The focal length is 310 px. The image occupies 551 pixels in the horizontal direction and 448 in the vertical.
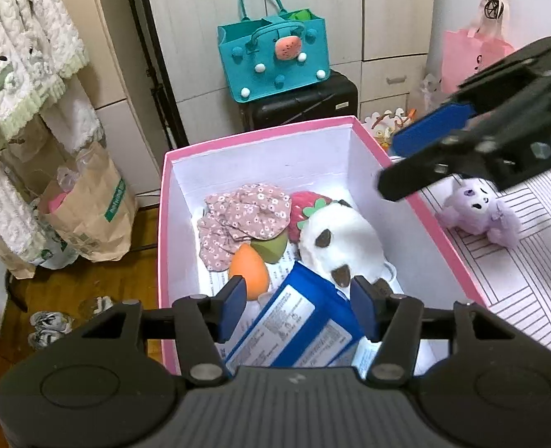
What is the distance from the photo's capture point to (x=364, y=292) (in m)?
0.123

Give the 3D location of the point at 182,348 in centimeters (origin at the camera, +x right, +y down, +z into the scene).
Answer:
(-2.4, 3.2, 7.3)

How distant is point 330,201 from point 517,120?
25.8 cm

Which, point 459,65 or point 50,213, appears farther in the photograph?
point 459,65

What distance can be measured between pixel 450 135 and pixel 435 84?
122.5cm

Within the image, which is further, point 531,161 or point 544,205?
point 544,205

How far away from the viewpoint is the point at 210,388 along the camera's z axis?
5.5 cm

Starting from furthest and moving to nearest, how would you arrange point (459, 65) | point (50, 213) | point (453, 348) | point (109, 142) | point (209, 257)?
point (109, 142), point (459, 65), point (50, 213), point (209, 257), point (453, 348)

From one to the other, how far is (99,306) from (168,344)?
1.026 meters

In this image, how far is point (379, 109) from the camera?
3.980 ft

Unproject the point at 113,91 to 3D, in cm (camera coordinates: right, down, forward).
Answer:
(-58.2, -45.9, 91.5)

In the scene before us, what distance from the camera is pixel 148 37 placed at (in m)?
0.895

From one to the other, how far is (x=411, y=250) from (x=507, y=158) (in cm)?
17.9

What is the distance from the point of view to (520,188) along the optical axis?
1.176 ft

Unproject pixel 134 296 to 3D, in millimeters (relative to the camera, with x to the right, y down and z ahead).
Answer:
(-529, 274, 1058)

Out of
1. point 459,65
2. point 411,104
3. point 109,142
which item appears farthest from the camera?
point 411,104

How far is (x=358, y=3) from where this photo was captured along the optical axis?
83.7 cm

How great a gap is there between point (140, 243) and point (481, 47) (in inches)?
57.60

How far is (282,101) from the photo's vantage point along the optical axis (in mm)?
823

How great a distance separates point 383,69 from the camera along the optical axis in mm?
1065

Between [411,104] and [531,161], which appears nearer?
[531,161]

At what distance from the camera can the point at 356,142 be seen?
31.5 cm

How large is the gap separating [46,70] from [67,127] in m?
0.262
